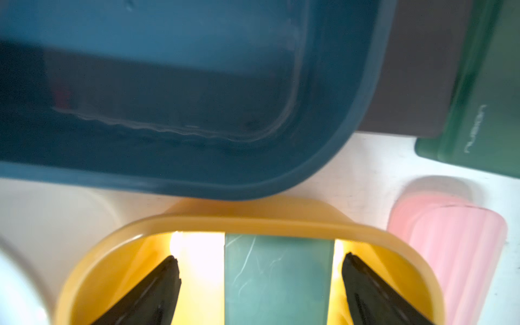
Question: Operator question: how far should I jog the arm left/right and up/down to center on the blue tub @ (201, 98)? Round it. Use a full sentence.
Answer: Along its own axes, the gripper should go toward the blue tub @ (201, 98) by 4 centimeters left and 7 centimeters up.

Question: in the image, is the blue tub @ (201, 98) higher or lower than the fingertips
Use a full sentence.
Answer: In the image, the blue tub @ (201, 98) appears higher than the fingertips.

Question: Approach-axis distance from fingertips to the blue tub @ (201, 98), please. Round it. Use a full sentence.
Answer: To be level with the blue tub @ (201, 98), the gripper must still advance 6 centimeters.

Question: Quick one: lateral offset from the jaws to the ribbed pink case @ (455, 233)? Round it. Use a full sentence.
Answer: Seen from the wrist camera, the ribbed pink case @ (455, 233) is offset from the fingertips by 14 centimeters right.

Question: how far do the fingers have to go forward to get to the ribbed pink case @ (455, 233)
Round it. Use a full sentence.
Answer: Along the gripper's pointing direction, the ribbed pink case @ (455, 233) lies ahead of the fingertips by 4 centimeters.

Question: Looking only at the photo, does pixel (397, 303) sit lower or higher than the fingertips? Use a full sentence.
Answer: Pixel (397, 303) is lower in the photo.

